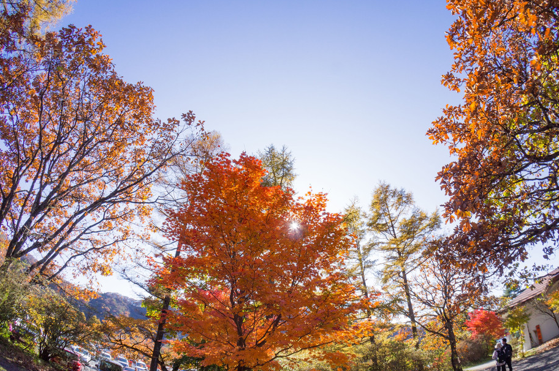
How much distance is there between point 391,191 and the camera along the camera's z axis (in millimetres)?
18116

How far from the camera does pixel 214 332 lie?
6.88 meters

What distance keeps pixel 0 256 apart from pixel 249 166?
8.82m

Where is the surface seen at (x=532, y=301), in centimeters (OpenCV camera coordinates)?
(1650, 758, 1815)

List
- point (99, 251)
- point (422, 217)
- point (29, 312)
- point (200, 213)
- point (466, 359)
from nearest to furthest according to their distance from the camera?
1. point (200, 213)
2. point (29, 312)
3. point (99, 251)
4. point (422, 217)
5. point (466, 359)

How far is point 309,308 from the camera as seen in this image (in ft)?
21.8

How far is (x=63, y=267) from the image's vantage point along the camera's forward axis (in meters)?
11.9

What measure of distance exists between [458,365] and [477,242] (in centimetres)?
1633

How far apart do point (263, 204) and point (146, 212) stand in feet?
25.6

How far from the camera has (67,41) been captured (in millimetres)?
9391

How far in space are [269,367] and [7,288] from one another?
298 inches

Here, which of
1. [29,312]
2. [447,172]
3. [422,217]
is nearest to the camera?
[447,172]

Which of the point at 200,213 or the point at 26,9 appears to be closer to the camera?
the point at 200,213

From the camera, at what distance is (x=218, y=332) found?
6950 millimetres

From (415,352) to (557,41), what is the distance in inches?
476

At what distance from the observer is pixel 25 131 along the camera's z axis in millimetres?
10746

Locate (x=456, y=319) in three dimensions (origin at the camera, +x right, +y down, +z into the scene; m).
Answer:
(12.61, 9.51, 19.97)

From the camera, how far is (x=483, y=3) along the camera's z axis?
3.99m

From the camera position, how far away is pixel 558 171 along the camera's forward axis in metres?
4.50

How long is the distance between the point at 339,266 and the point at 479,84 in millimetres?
5103

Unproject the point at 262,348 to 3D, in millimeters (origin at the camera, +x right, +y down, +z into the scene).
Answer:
(-382, 3649, 6493)

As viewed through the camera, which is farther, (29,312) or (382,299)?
(382,299)

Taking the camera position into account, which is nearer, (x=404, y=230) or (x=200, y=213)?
(x=200, y=213)
